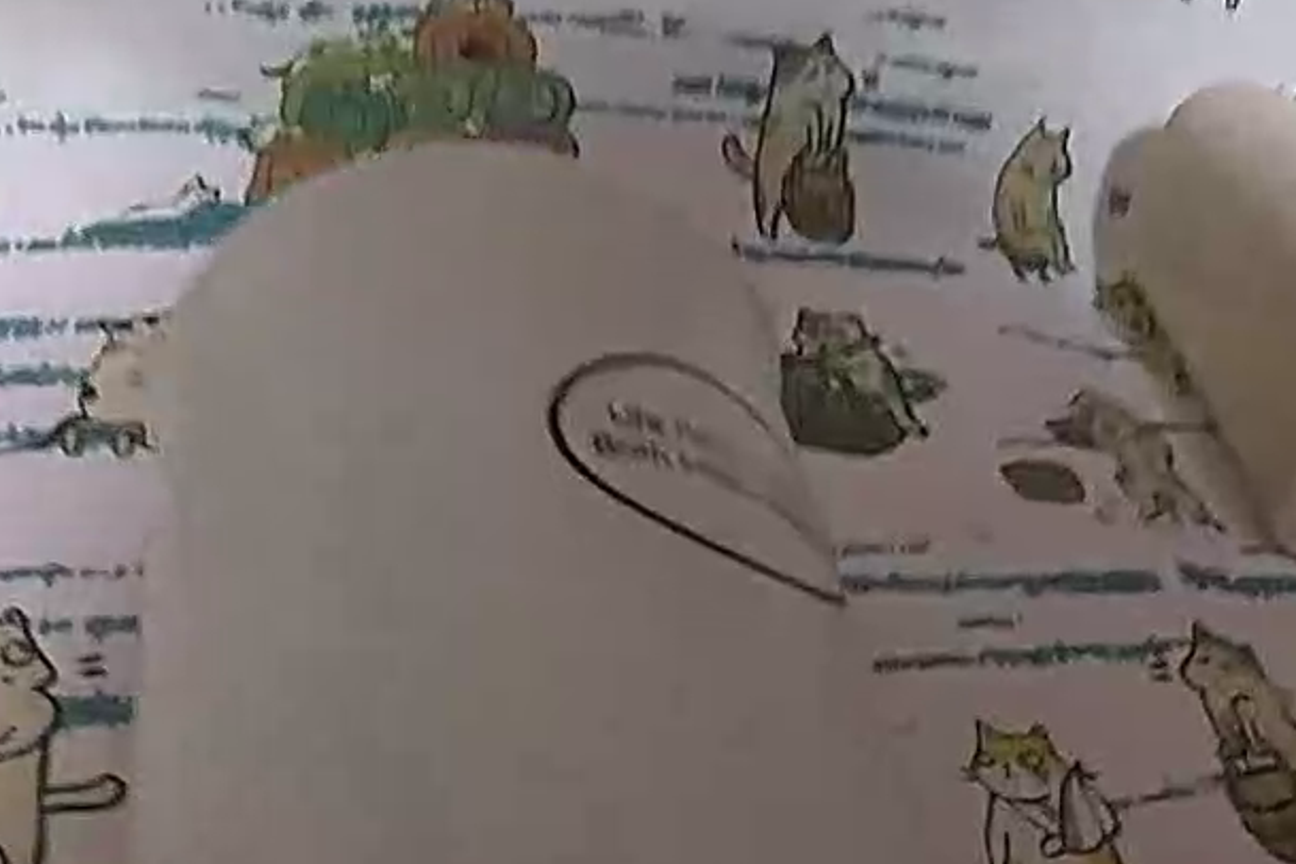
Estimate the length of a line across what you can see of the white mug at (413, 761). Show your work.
True size ≈ 6.4 cm
Opposite edges: (138, 807), (877, 686)
Size in pixels = sqrt((877 - 138)^2 + (807 - 686)^2) = 749 px
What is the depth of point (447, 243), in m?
0.130
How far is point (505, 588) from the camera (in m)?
0.103
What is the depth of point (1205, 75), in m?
0.310
